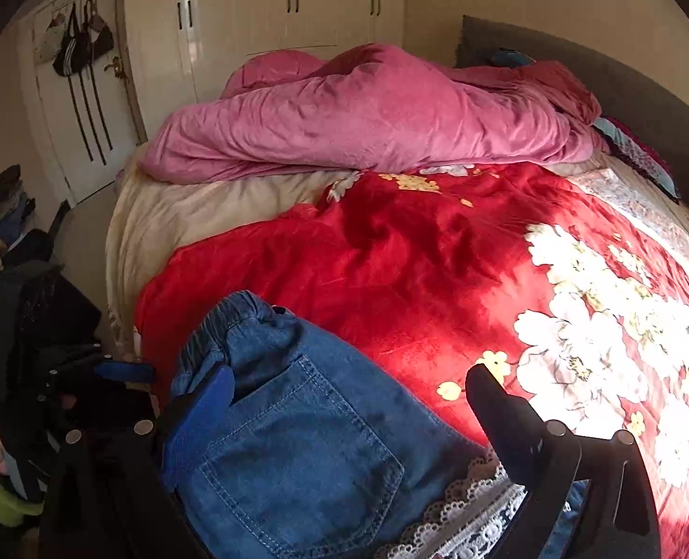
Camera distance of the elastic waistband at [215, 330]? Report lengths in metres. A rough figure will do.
Close to 0.18 metres.
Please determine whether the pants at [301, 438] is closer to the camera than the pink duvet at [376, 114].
Yes.
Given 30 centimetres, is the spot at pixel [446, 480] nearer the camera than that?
Yes.
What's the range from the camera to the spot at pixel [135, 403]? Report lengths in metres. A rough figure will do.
It's 0.20 metres away.
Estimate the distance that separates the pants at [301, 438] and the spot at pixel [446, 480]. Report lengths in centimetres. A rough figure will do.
Estimated: 9 centimetres.
